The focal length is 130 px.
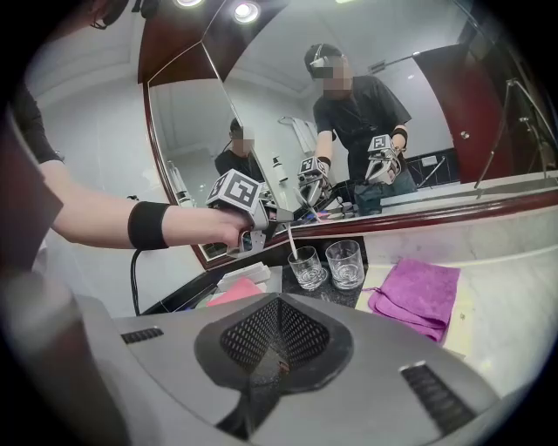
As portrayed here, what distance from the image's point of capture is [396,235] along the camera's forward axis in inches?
8.91

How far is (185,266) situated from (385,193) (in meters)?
1.128

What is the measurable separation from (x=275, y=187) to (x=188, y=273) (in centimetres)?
67.1

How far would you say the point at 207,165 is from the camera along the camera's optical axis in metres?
1.513

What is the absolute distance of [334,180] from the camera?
62.07 inches

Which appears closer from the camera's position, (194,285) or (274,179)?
(194,285)

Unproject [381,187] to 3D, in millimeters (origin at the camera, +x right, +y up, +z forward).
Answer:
(629, 240, 684)

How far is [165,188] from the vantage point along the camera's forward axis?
16.45 inches

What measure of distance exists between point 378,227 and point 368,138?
68.1 cm

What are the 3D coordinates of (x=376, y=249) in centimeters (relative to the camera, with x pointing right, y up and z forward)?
(22.8, -5.6, 27.0)

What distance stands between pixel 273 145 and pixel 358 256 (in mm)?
918

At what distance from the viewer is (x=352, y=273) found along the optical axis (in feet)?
0.866

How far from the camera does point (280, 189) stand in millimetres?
856

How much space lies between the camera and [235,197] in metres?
0.211

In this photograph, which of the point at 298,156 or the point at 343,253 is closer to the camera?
the point at 343,253

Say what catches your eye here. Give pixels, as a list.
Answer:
- clear glass tumbler [307, 266]

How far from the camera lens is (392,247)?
24.0 centimetres
